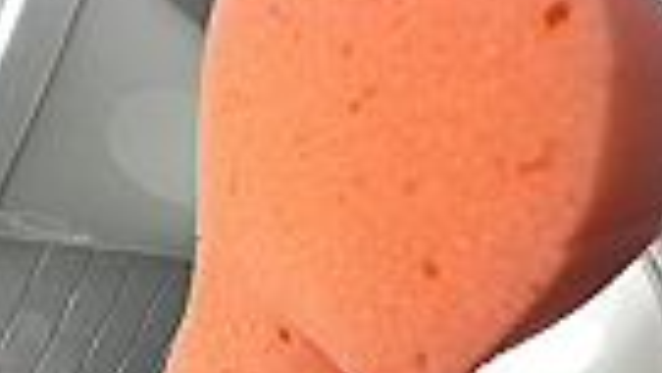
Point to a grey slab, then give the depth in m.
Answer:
[66, 120], 0.509 m

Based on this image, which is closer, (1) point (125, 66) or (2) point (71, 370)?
(1) point (125, 66)

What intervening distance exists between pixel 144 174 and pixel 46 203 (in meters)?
0.126

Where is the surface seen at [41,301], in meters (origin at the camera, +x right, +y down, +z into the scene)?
(-0.525, 0.209, 0.740)

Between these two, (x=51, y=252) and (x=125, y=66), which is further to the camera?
(x=51, y=252)

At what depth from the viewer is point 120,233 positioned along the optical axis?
1.990ft

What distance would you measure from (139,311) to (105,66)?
555mm

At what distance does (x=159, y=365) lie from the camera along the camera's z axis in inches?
36.76

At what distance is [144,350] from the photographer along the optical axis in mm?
907

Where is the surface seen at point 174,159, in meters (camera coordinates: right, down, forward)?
(-0.226, -0.039, 0.605)

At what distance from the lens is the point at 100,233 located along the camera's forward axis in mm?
592

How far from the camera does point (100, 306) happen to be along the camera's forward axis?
2.669ft

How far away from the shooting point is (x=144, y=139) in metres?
0.571

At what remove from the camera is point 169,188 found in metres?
0.615

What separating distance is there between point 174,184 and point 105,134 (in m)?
0.117

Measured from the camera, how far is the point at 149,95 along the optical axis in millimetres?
562

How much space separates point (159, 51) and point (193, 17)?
199mm
